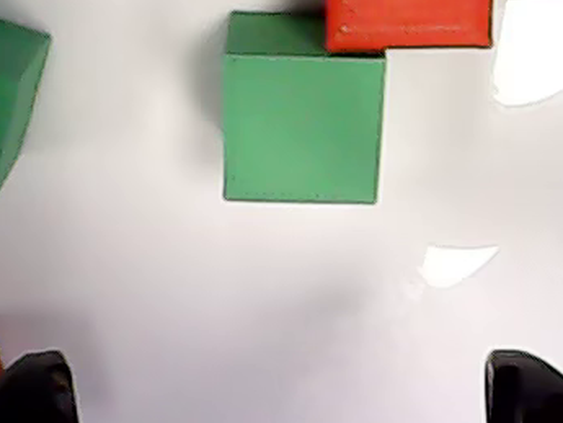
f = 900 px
Any green cube in view? (Y/N) Y
Next: the point at x=70, y=281 or the point at x=363, y=92, which is closer to the camera? The nearer one is the point at x=363, y=92.
